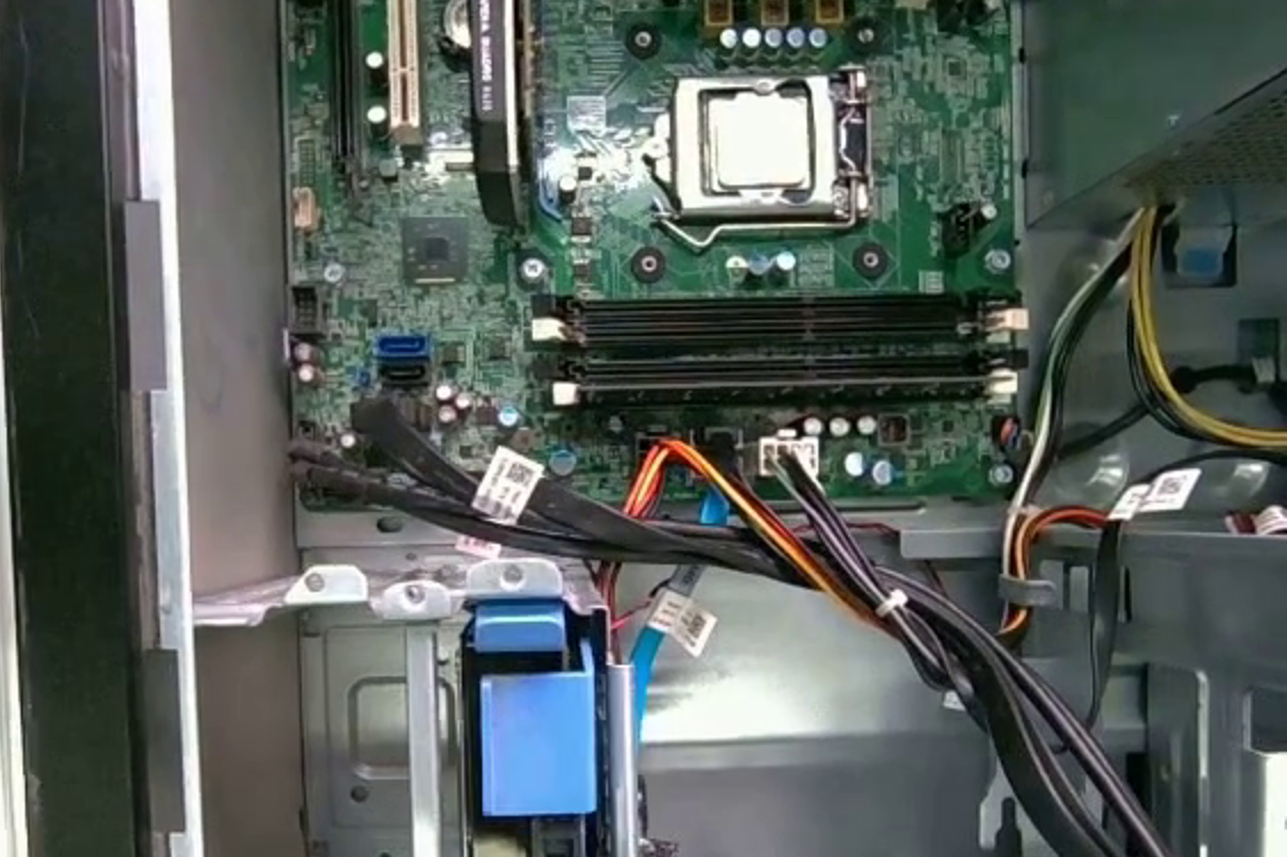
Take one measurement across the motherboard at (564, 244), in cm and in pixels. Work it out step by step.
Real size ≈ 24.3 cm
Opposite edges: (291, 244), (1013, 244)
Size in the image = 1013 - 291 = 722 px
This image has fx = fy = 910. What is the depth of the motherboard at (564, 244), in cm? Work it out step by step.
Distance = focal length · real size / size in the image = 910 · 24.3 / 722 = 30.6 cm
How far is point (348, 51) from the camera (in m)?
0.290
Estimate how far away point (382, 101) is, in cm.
29.6
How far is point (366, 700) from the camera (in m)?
0.321
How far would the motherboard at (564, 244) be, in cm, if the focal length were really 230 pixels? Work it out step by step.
Distance = focal length · real size / size in the image = 230 · 24.3 / 722 = 7.7 cm
